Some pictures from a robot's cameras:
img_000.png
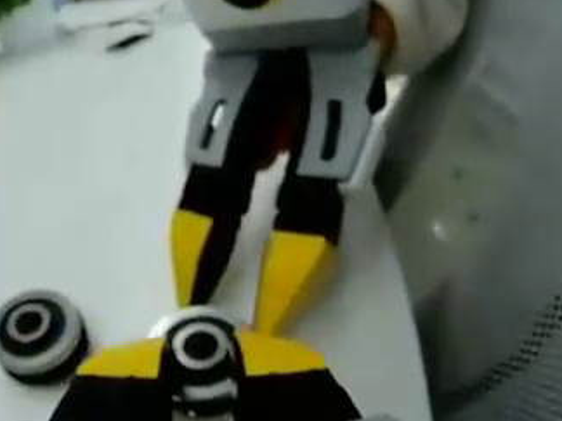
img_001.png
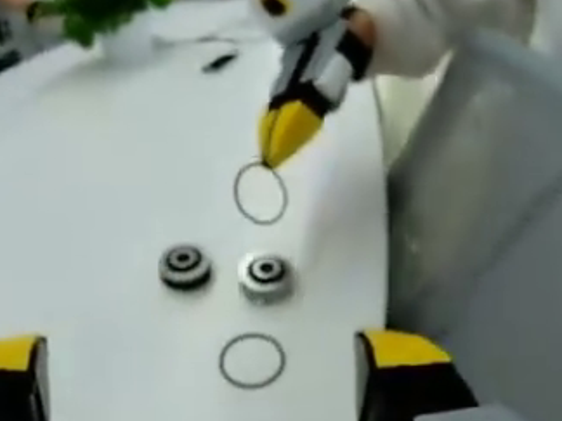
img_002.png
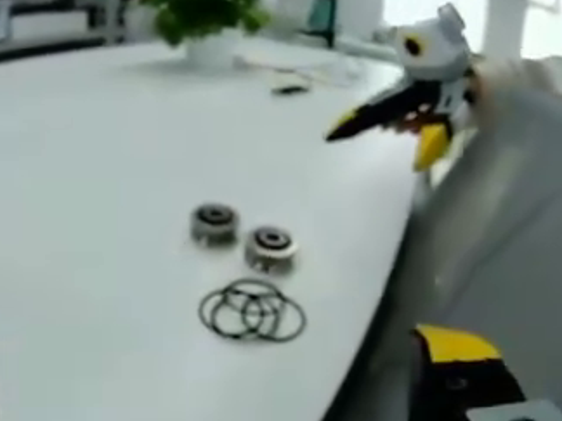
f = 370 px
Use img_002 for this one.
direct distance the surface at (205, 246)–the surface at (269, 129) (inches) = 13.0
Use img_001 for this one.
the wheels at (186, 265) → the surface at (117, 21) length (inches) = 28.1
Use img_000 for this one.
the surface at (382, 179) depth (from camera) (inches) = 10.8
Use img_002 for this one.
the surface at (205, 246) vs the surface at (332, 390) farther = surface at (205, 246)
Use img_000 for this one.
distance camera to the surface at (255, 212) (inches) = 8.7
